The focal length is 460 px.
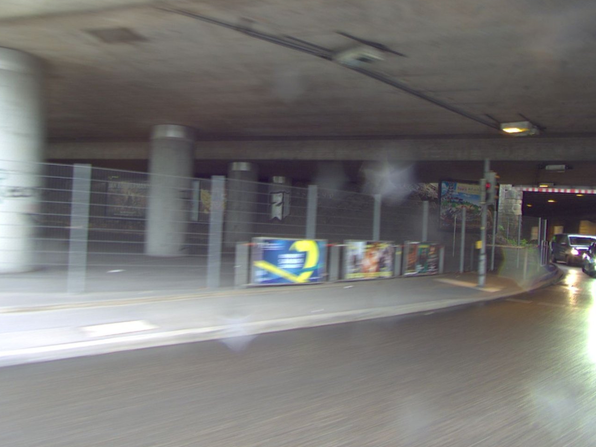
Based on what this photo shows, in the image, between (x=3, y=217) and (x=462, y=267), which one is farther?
(x=462, y=267)

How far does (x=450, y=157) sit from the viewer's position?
2027cm

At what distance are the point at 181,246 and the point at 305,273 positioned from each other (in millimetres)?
7295

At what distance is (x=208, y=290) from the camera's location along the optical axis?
8.27 meters

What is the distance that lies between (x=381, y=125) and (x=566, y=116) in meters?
4.92

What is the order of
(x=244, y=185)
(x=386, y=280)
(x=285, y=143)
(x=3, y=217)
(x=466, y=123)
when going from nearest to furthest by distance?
(x=3, y=217) < (x=386, y=280) < (x=466, y=123) < (x=285, y=143) < (x=244, y=185)

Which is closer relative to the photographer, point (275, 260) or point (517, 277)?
point (275, 260)

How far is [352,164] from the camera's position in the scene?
24.4 m

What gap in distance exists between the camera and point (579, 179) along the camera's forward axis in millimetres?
28355

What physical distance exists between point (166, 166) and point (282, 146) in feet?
24.3

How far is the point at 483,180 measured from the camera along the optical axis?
12761 millimetres

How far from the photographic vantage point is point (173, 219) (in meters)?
15.7

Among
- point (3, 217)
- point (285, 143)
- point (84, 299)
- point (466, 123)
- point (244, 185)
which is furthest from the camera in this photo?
point (244, 185)

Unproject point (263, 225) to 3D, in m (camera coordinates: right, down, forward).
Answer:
(-2.28, 0.12, 29.30)

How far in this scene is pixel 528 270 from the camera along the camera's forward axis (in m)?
16.7

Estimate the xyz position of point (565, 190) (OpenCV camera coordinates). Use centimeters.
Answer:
(1917, -233, 3593)

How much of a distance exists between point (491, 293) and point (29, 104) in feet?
36.6

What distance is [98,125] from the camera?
17077mm

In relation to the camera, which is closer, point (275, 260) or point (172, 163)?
point (275, 260)

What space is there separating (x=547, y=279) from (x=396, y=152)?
753 cm

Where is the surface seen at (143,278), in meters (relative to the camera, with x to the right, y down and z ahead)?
(-3.04, 1.04, 8.70)

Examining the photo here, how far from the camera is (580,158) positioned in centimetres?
1953

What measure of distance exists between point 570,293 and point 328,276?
21.1 ft
